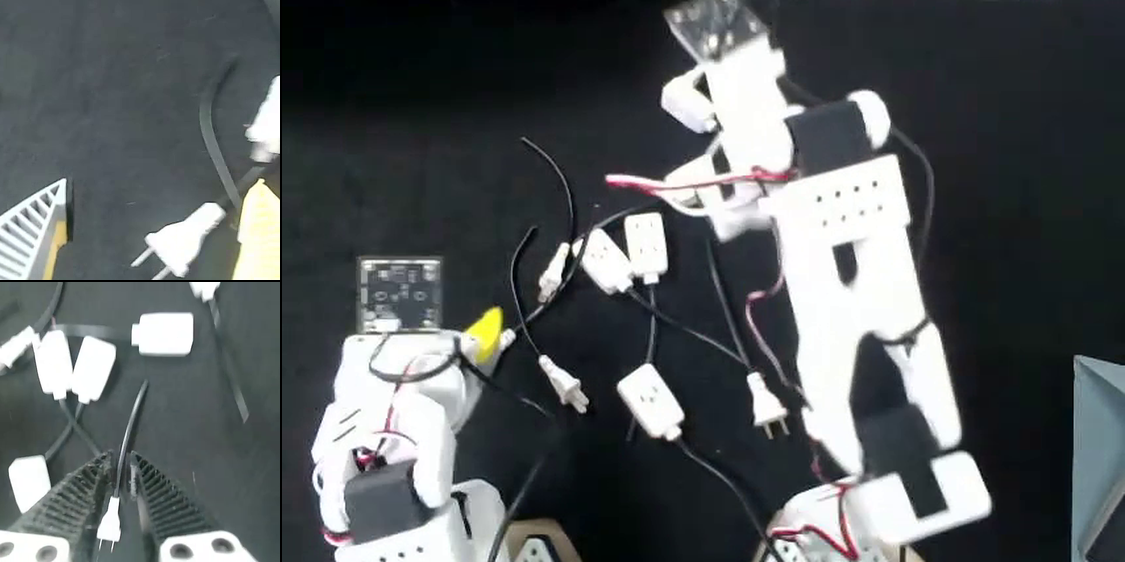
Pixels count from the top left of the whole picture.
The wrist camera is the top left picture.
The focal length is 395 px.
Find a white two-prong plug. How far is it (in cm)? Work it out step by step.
Location: (179, 244)
Endpoints: (161, 230), (197, 254)
Size in the image = √((197 - 161)² + (254 - 230)²) = 43 px
Real size ≈ 2.2 cm
Distance from the camera = focal length · real size / size in the image = 395 · 2.2 / 43 = 20.2 cm
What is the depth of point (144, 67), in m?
0.257
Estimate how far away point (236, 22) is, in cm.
25.5
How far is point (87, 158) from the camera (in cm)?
23.9
